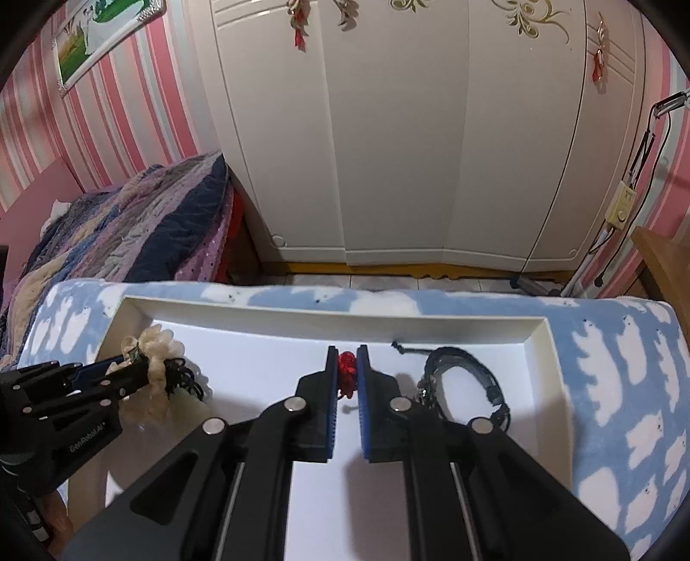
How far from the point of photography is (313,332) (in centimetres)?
17.1

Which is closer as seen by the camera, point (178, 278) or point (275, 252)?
point (178, 278)

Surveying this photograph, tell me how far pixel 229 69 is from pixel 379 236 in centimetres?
81.1

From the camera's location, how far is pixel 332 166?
804 millimetres

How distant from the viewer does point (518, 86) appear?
48.2 centimetres

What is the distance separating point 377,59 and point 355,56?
0.203 ft

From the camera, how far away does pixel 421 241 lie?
3.288 feet

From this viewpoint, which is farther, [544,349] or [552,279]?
[552,279]

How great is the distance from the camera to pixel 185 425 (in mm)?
131

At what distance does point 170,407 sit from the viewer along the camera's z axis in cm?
13.6

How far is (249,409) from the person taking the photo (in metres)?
0.15

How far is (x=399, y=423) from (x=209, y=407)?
0.457 feet

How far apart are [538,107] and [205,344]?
964 mm

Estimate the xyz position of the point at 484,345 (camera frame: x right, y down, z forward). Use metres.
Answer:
(0.096, 0.042, 0.162)

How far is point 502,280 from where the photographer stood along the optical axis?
3.624 feet

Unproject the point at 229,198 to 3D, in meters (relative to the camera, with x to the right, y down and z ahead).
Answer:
(-0.398, -0.293, 0.819)

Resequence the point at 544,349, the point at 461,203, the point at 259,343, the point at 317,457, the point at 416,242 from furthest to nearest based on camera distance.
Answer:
the point at 416,242
the point at 461,203
the point at 259,343
the point at 544,349
the point at 317,457
